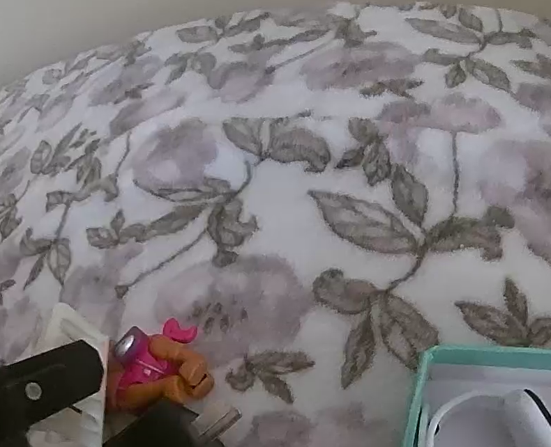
Operator: Which is the more faraway one, the surface at (241,317) or the surface at (489,332)?
Robot: the surface at (241,317)
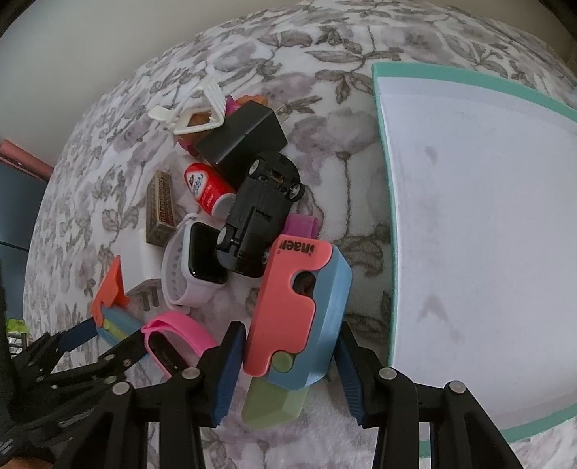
Operator: Which is the more faraway one, the surface at (381,271) or the surface at (120,255)?
Robot: the surface at (120,255)
